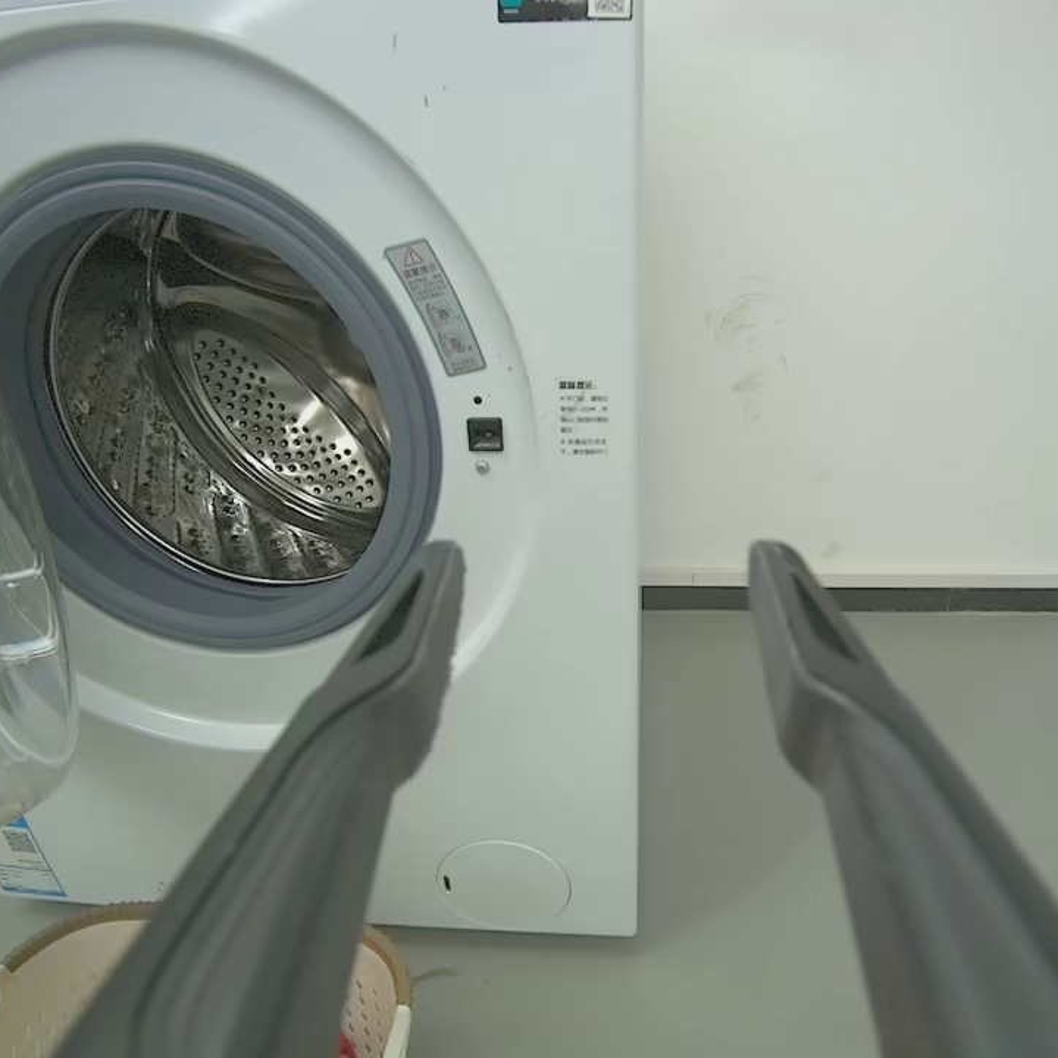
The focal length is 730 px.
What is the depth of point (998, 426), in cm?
102.3
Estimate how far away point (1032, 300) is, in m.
0.95
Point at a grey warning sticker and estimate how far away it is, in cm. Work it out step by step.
Location: (412, 259)
Edge pixels: (405, 244), (471, 371)
Apparent size = √((471 − 405)² + (371 − 244)²) = 143 px
Physical size ≈ 8.1 cm
Distance = focal length × physical size ÷ apparent size = 730 × 8.1 ÷ 143 = 41.3 cm
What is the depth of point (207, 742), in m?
0.57
